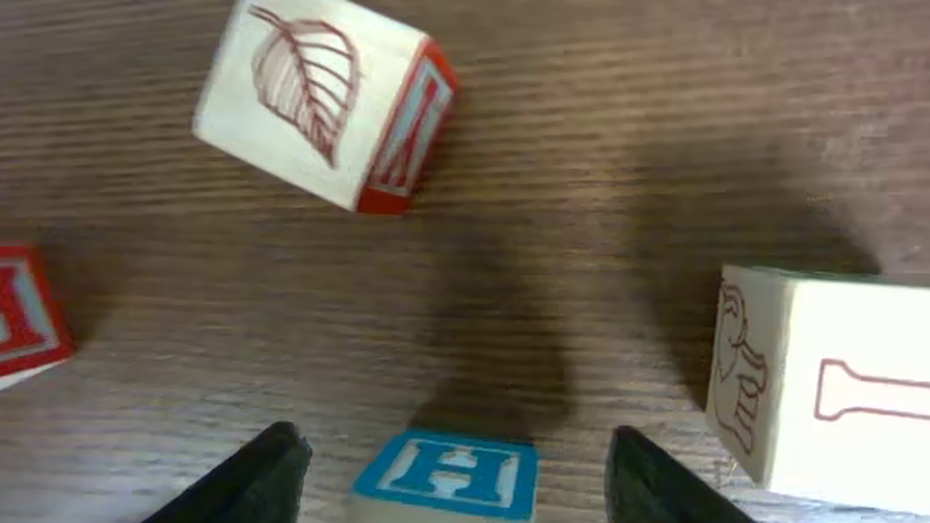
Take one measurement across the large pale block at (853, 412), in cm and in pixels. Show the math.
Actual size ≈ 3.1 cm
Endpoints: (847, 502), (863, 280)
Apparent size = √((863 − 847)² + (502 − 280)²) = 223 px
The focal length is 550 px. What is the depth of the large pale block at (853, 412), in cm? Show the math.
Depth = focal length × actual size ÷ apparent size = 550 × 3.1 ÷ 223 = 7.6 cm
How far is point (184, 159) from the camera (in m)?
0.129
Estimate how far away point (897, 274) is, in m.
0.102
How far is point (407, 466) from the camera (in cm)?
9.9
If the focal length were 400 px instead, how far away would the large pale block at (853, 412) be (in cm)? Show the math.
Depth = focal length × actual size ÷ apparent size = 400 × 3.1 ÷ 223 = 5.6 cm
